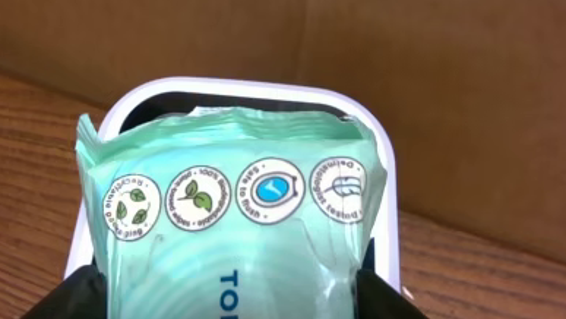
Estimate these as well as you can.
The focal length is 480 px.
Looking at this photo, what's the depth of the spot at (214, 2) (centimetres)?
About 18.1 centimetres
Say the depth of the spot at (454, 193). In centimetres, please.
About 21.6 centimetres
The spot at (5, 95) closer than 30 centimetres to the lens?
Yes
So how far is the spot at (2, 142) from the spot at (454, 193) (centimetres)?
About 21.9 centimetres
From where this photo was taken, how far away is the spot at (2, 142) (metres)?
About 0.230 metres
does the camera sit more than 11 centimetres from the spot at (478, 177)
Yes
